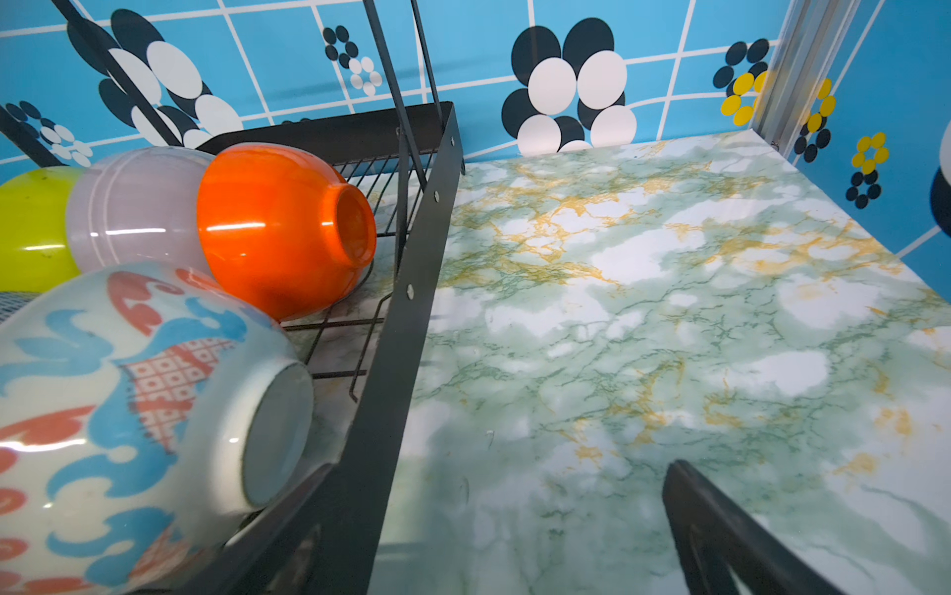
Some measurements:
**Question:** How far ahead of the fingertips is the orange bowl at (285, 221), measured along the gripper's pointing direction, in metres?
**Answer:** 0.115 m.

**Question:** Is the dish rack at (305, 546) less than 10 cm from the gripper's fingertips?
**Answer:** Yes.

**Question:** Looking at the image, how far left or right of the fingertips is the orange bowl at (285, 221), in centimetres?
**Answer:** Left 11.6 cm.

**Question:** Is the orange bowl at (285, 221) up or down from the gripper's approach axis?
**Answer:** Up.

